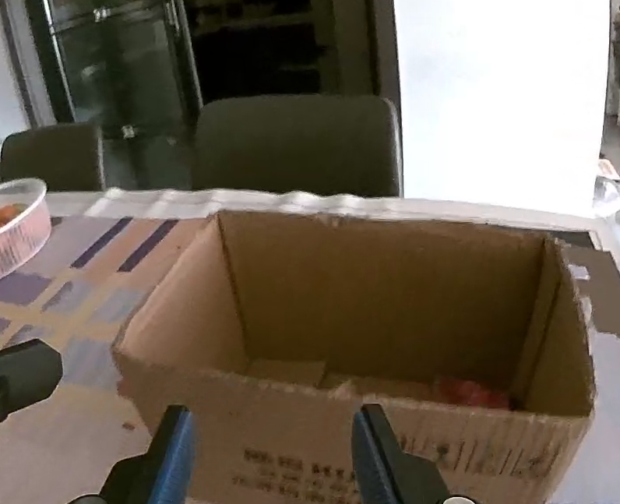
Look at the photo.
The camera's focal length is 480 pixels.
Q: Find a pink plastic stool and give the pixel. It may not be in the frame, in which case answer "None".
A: None
Q: Distance of the surface at <170, 465> from the lens? Give it in cm. Round it. Write numbers in words.
A: Nine centimetres.
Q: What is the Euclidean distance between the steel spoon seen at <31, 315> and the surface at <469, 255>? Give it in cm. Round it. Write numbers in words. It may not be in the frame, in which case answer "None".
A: None
Q: Tell me the distance from the camera to the red packet. Give it in cm. Round it. Write numbers in words. It may not be in the frame, in which case answer "None".
A: Thirty-one centimetres.
Q: How far away from the viewer does the surface at <346, 170> sit? Give it in cm. Round it. Write numbers in words.
A: Seventy-six centimetres.
